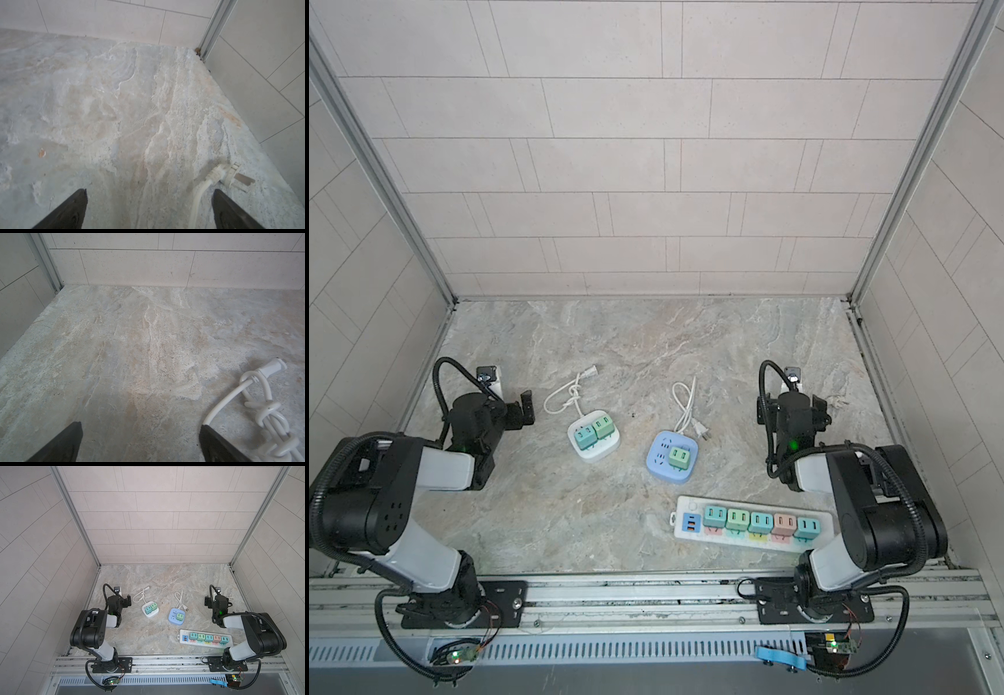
Q: Depth reading at the point at (x=193, y=419)? Round it.
A: 16 cm
Q: How far is the point at (x=236, y=256) from where the picture was taken? Round it.
A: 37 cm
Q: Find the distance between the point at (x=103, y=383) and the point at (x=62, y=448). Round it.
A: 12 cm
